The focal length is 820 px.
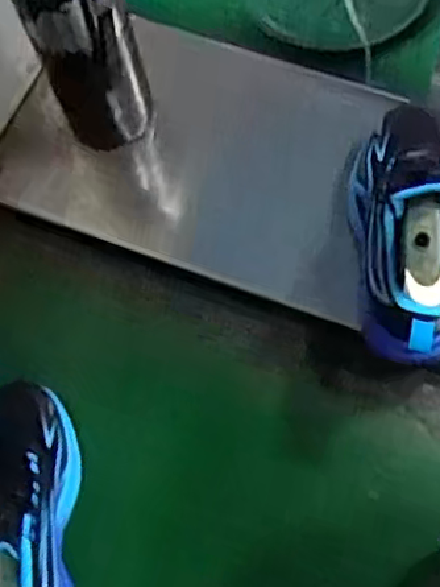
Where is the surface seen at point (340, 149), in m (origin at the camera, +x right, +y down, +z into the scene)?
(0.124, -0.146, 0.845)

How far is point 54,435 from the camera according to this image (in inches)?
26.37

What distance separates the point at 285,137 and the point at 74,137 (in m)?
0.211

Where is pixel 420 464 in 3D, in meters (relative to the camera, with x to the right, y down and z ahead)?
(0.169, 0.144, 0.669)

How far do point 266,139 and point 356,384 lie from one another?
292 mm

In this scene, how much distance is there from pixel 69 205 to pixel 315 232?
26.7 centimetres

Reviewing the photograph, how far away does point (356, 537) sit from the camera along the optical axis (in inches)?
25.77

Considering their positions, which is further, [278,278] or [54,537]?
[278,278]

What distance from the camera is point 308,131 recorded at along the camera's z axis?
2.777ft

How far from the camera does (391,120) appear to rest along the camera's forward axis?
73.5 centimetres

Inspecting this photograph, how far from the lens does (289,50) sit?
172.1cm

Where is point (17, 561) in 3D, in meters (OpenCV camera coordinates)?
(-0.140, 0.185, 0.567)

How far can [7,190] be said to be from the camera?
81.4 centimetres

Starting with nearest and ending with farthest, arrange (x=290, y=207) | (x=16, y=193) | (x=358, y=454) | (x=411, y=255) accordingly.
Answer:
(x=411, y=255)
(x=358, y=454)
(x=16, y=193)
(x=290, y=207)

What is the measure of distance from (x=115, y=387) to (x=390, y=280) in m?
0.320

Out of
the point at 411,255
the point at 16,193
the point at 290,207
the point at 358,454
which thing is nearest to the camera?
the point at 411,255

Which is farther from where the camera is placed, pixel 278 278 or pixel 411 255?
pixel 278 278

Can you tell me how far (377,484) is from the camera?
67.0cm

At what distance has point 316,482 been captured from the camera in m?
0.684

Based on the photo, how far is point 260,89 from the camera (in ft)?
2.737

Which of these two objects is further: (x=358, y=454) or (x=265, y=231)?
(x=265, y=231)

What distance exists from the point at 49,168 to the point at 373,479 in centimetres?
41.8

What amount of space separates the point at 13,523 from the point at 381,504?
291 mm
